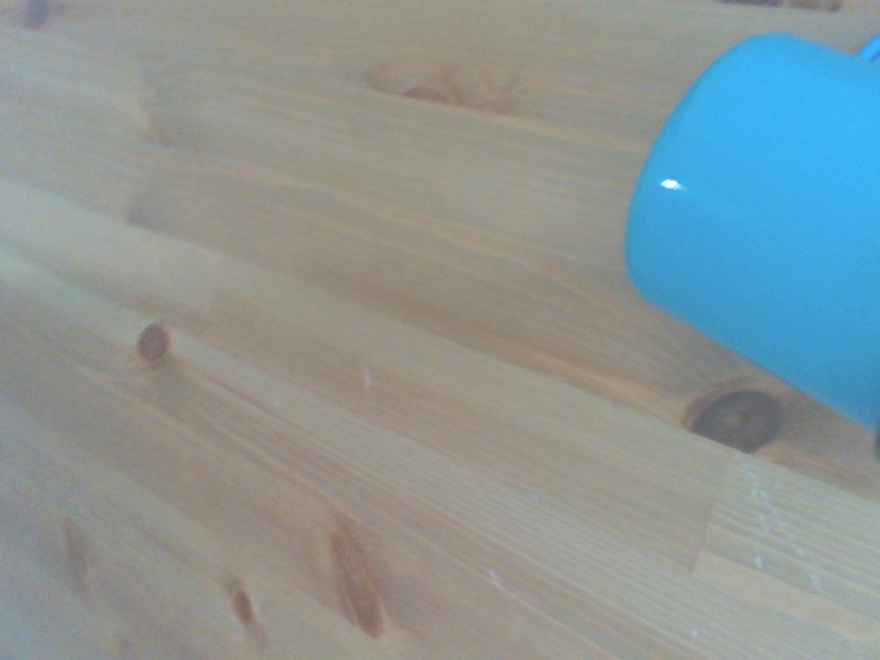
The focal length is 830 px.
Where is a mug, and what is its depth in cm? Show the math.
Location: (752, 227)
Edges: (752, 39), (752, 360)
Span in pixels = 360 - 39 = 321 px
Actual span: about 7.9 cm
Depth = focal length * actual span / span in pixels = 830 * 7.9 / 321 = 20.4 cm
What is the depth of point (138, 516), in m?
0.47
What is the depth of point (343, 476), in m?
0.37
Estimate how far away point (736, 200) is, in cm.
19.1
